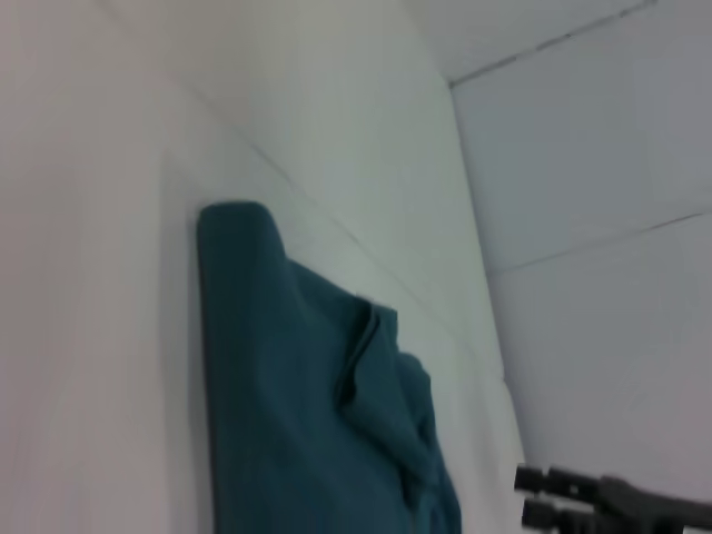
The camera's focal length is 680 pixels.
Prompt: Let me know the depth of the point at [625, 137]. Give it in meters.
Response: Roughly 1.045 meters

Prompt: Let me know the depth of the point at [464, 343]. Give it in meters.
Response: Roughly 0.821 meters

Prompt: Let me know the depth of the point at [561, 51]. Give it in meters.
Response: Roughly 1.151 meters

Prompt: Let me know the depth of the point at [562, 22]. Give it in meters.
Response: Roughly 1.131 meters

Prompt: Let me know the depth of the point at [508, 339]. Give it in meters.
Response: Roughly 1.013 meters

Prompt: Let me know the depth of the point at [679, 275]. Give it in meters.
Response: Roughly 0.934 meters

